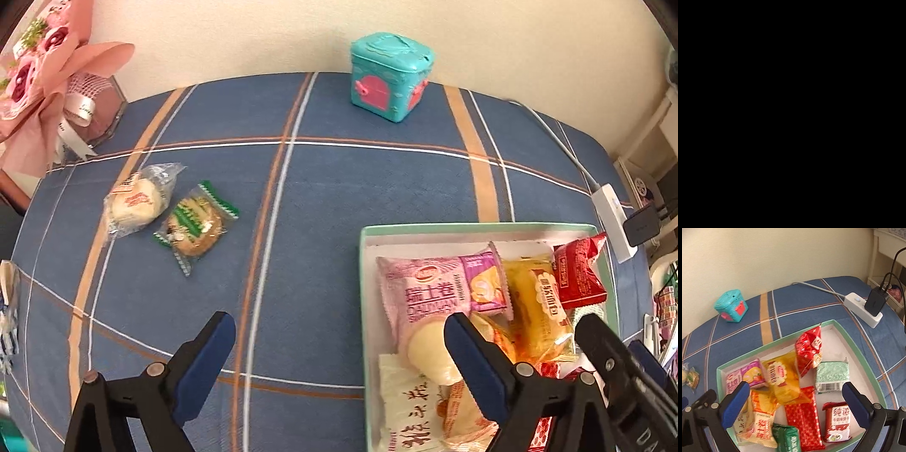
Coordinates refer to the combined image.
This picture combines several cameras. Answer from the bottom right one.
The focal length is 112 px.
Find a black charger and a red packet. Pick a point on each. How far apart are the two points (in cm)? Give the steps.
Black charger: pixel (876, 301), depth ≈ 19.0 cm
Red packet: pixel (809, 348), depth ≈ 17.1 cm
Offset in the image plane ≈ 20.0 cm
Depth offset = 19.0 - 17.1 = 1.9 cm
Distance = √(offset in the image plane² + depth offset²) = √(20.0² + 1.9²) = 20.1 cm
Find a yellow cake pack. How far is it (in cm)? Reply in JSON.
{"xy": [784, 376], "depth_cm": 16.2}
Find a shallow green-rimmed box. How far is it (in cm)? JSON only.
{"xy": [837, 348], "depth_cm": 22.7}
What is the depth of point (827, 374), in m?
0.179
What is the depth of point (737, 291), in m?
0.267
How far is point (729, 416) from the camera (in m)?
0.060
